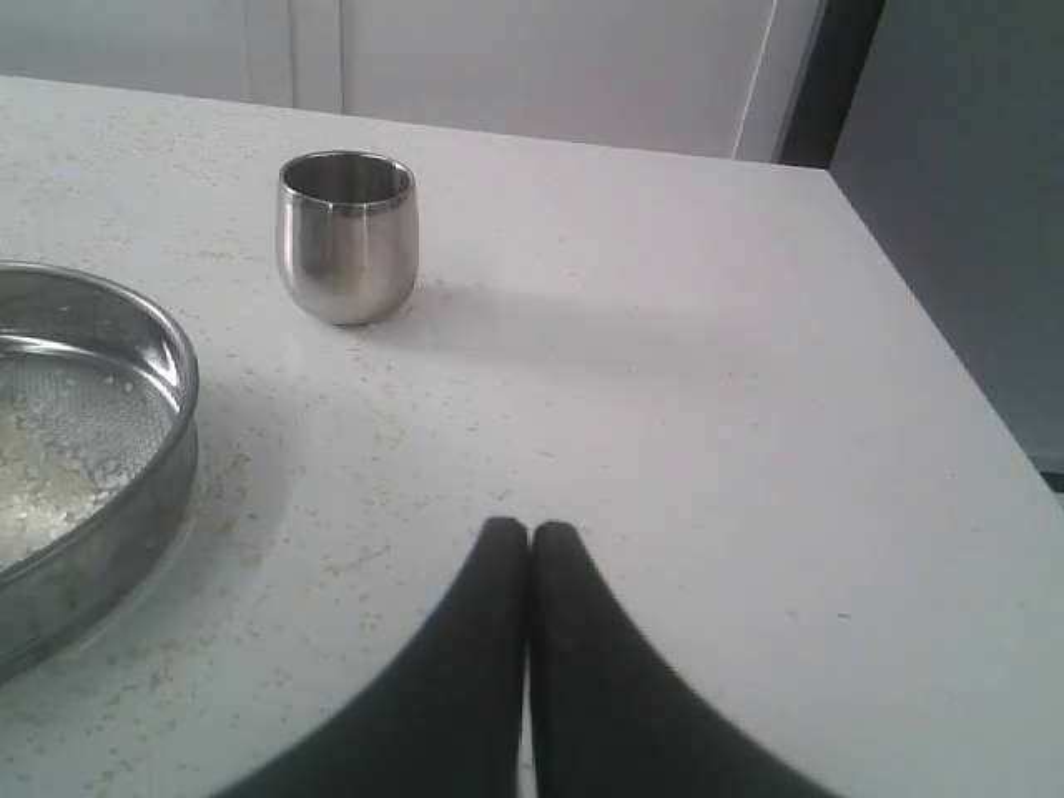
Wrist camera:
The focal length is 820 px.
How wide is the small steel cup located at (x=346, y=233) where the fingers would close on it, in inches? 2.8 in.
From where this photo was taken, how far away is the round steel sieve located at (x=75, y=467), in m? 0.344 m.
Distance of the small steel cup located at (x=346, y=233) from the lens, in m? 0.410 m.
